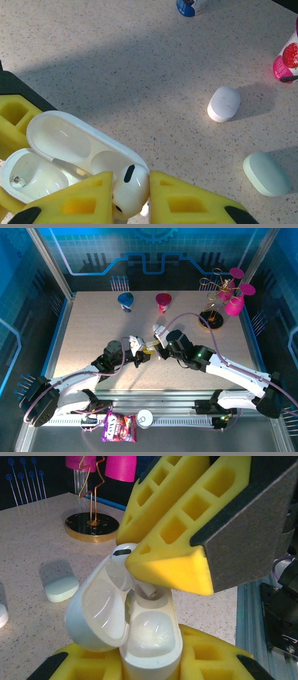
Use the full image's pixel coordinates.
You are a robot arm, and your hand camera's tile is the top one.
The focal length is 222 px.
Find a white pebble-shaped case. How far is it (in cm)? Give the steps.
Position in the image: (224, 103)
Opposite edges: (215, 121), (232, 88)
Size in the image = √((232 − 215)² + (121 − 88)²) = 37 px
Physical size ≈ 5.9 cm
Distance = focal length × physical size ÷ size in the image = 222 × 5.9 ÷ 37 = 35.4 cm
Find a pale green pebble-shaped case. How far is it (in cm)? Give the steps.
Position in the image: (266, 173)
Opposite edges: (253, 184), (280, 165)
Size in the image = √((280 − 253)² + (184 − 165)²) = 33 px
Physical size ≈ 4.5 cm
Distance = focal length × physical size ÷ size in the image = 222 × 4.5 ÷ 33 = 30.3 cm
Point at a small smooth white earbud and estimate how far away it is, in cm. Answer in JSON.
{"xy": [132, 181], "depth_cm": 8.6}
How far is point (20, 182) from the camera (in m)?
0.092
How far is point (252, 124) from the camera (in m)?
0.349
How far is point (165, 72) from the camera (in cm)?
39.4
